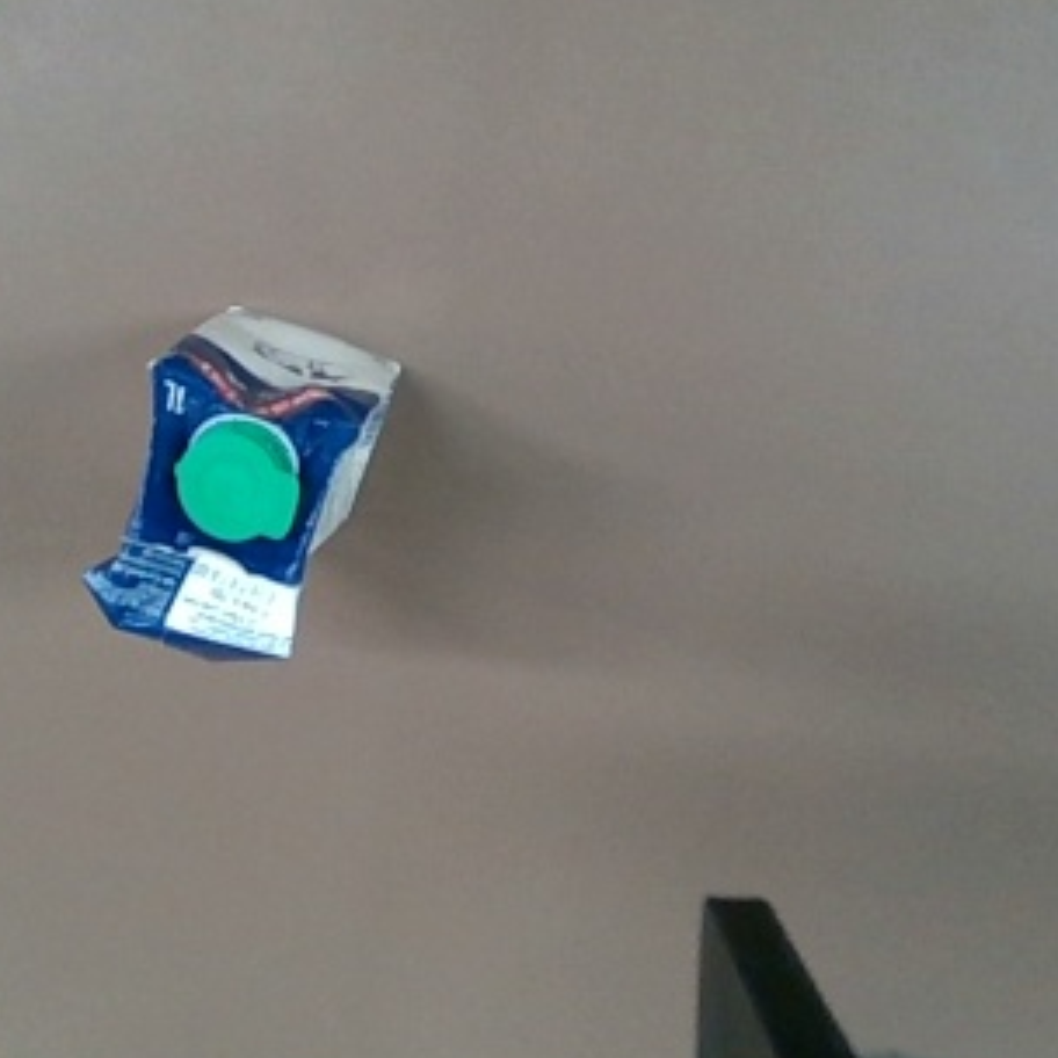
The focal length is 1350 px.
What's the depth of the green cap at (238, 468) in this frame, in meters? 0.359 meters.
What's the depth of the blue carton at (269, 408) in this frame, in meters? 0.378 meters.
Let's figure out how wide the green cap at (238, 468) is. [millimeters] 34 millimeters.
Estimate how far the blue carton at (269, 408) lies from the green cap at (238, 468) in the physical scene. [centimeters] 2.5 centimeters.
